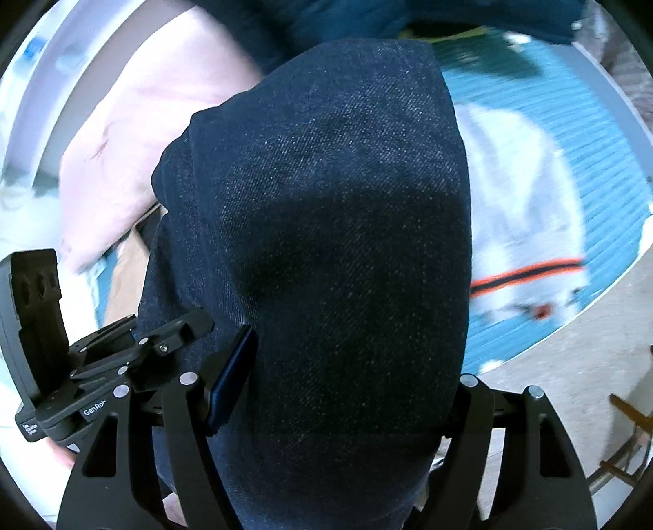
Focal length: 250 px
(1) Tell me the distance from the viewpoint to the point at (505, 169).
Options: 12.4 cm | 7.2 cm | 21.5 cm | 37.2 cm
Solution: 21.5 cm
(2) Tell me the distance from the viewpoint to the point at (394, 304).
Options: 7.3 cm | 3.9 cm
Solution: 7.3 cm
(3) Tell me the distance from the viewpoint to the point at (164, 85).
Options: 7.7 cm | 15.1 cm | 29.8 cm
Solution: 29.8 cm
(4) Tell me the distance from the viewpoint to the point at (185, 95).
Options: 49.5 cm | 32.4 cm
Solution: 32.4 cm
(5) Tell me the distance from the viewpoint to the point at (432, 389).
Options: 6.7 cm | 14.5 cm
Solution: 6.7 cm
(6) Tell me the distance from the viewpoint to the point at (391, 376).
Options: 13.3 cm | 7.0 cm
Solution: 7.0 cm
